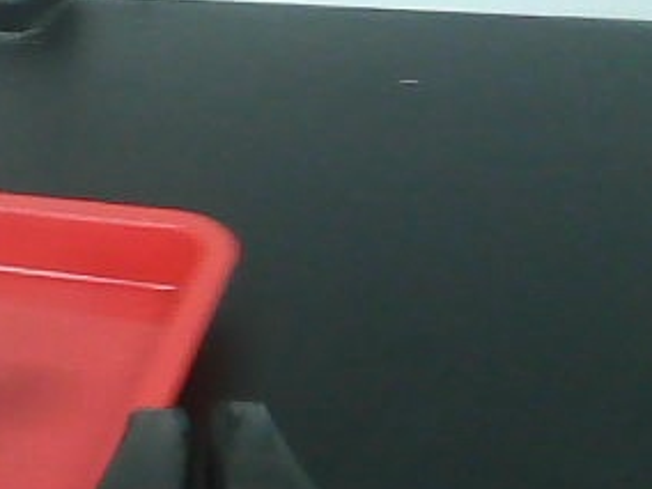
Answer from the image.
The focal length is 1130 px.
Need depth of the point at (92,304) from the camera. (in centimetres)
I'd estimate 51.9 centimetres.
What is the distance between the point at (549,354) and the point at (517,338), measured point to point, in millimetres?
Somewhere around 16 millimetres.
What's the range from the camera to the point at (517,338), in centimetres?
Its depth is about 50.7 centimetres.
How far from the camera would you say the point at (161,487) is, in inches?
About 3.8 inches from the camera.
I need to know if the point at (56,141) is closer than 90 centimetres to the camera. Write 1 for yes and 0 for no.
1
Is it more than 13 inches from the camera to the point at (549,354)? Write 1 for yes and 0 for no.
1
